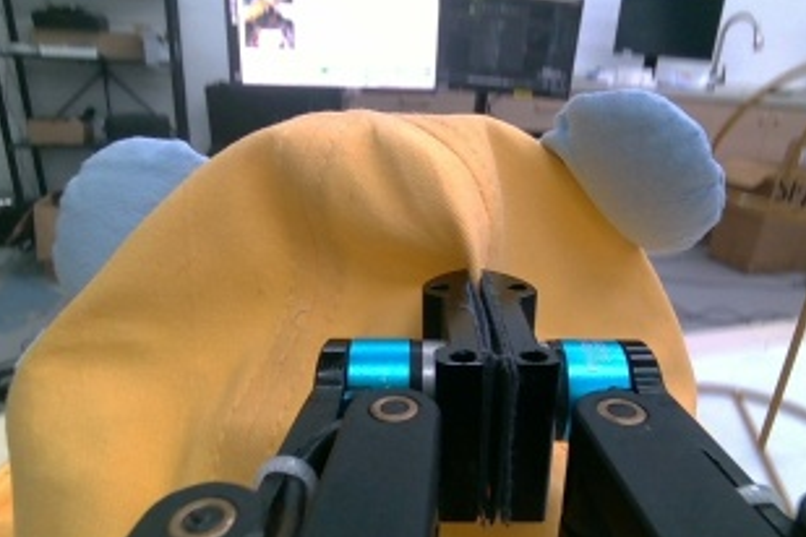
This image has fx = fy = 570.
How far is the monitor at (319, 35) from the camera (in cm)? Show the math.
Physical size ≈ 59.0 cm
Edges: (228, 35), (436, 35)
Apparent size = 436 - 228 = 208 px
Depth = focal length · physical size / apparent size = 570 · 59.0 / 208 = 161.7 cm
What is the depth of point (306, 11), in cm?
151.3
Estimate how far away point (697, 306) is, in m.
2.518
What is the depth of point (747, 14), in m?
3.194
